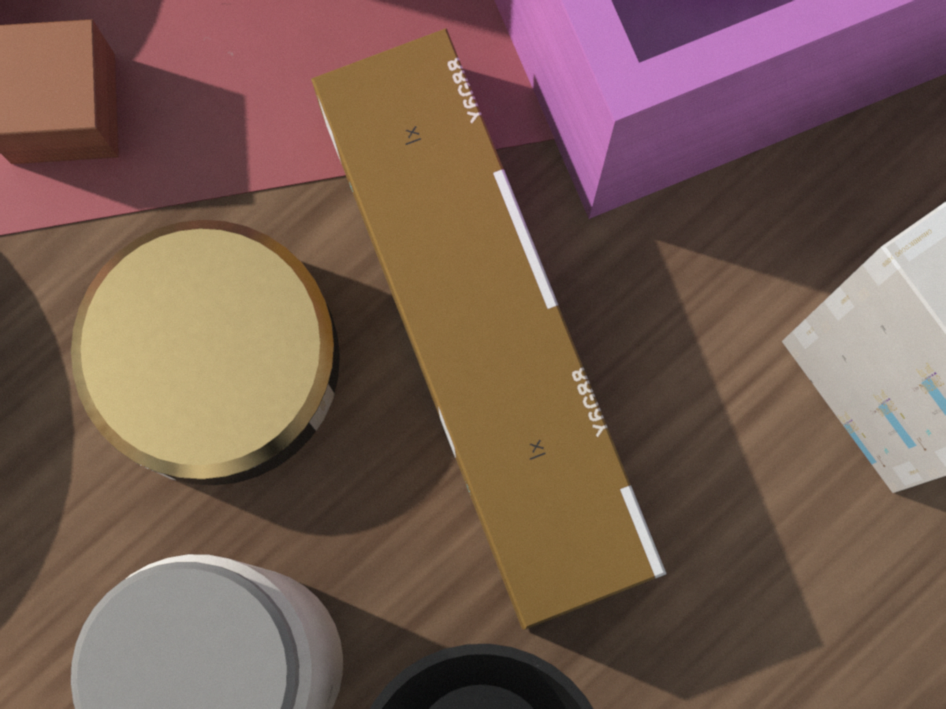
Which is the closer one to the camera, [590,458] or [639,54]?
[590,458]

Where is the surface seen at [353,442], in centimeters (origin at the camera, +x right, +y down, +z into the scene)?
(-4.0, 3.0, 60.5)

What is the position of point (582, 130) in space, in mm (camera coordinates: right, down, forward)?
(34, -70, 558)

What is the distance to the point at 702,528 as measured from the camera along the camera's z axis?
60.1cm

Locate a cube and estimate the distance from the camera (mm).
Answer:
(57, 93), 585 mm

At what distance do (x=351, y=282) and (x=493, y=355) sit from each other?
70mm

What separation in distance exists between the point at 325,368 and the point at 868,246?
19.2 cm

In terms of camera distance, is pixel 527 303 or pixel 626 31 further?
pixel 626 31

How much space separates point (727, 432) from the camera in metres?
0.606

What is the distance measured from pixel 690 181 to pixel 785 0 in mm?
73

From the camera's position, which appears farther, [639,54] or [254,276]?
[639,54]

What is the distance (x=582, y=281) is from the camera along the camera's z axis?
614mm

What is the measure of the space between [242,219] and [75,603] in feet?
0.465

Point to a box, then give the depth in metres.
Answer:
[486,330], 0.570 metres

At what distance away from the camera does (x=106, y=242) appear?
61.6 cm

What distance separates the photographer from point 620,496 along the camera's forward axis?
56.2 cm

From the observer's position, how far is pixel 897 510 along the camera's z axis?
60.1 cm

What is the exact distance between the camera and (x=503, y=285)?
0.573 meters

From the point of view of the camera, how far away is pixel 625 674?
593mm
